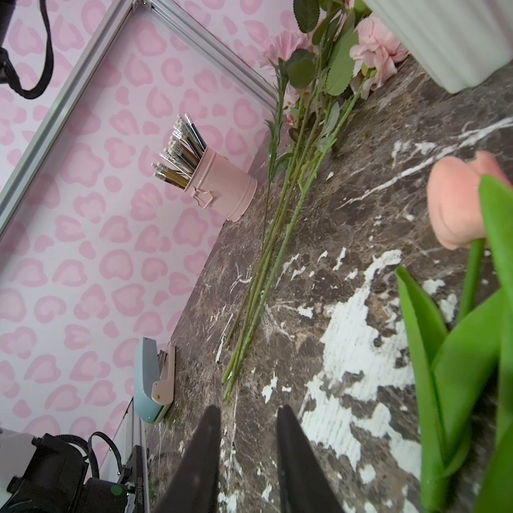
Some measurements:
(1) Estimate the camera-relative 3D coordinates of the white ribbed vase. Units: inches. Axes: x right, y down, z forward.
Solution: (5.2, -4.9, 6.9)
(2) Please provide the x, y, z coordinates, in inches, of the light blue stapler in a frame centered at the closed fingertips of the gripper and aligned with the camera (x right, y down, z forward).
Solution: (-6.1, 4.6, 15.0)
